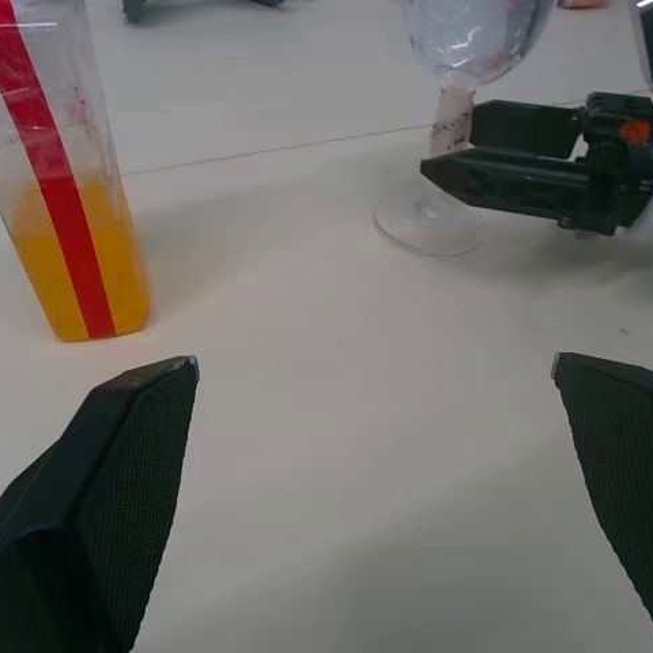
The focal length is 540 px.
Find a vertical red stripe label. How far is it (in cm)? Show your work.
Position in the image: (60, 189)
Opposite edges: (33, 170), (67, 157)
Apparent size = √((67 - 33)² + (170 - 157)²) = 36 px
Actual size ≈ 1.3 cm
Depth = focal length · actual size / apparent size = 540 · 1.3 / 36 = 19.5 cm
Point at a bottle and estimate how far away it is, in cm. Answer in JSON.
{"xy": [12, 61], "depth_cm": 16.4}
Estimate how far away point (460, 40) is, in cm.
22.6
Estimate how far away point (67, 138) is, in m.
0.183
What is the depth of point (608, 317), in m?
0.270
